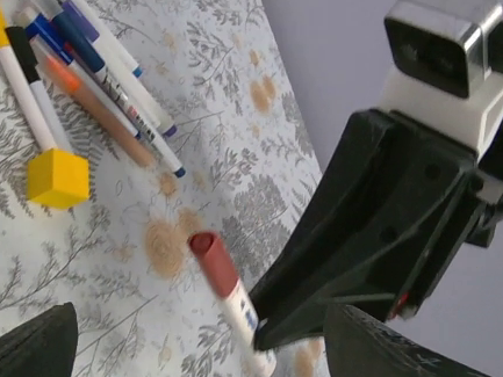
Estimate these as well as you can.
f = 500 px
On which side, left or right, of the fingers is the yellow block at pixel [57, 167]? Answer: Left.
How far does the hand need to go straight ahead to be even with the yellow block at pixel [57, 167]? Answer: 0.133 m.
